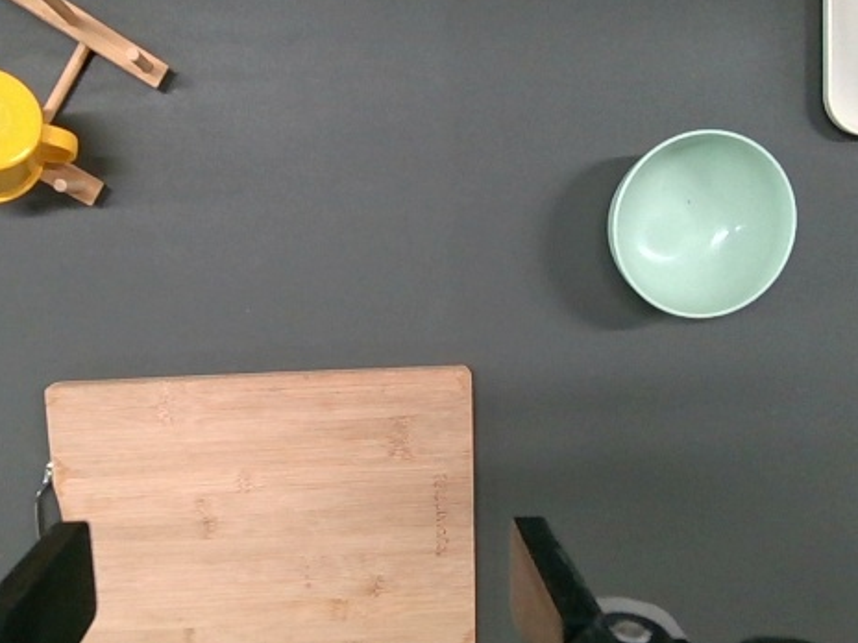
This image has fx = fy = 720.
Aligning the TCP with the cutting board at (280, 516) requires a shift to the left.
